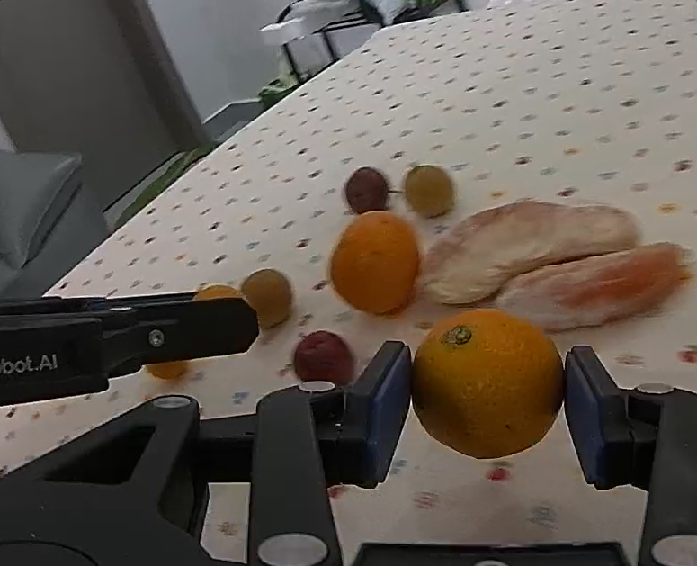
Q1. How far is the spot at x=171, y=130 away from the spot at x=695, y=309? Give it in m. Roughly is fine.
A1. 2.96

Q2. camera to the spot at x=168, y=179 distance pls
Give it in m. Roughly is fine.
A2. 2.76

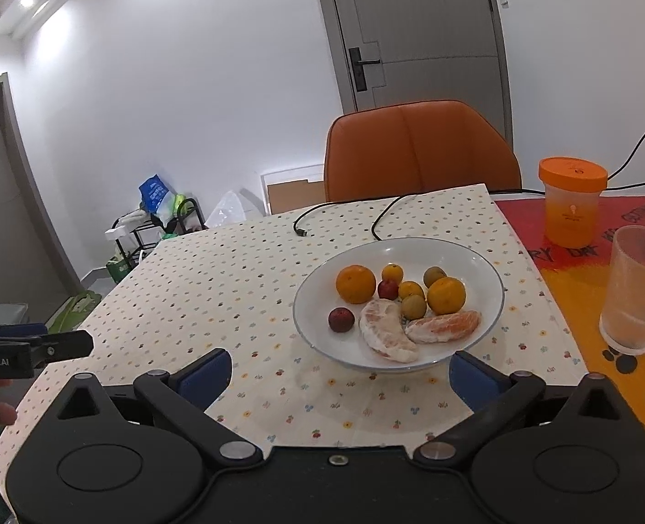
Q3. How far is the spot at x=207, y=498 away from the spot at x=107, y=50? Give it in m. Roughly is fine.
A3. 2.49

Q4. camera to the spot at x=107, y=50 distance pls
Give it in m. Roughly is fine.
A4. 1.56

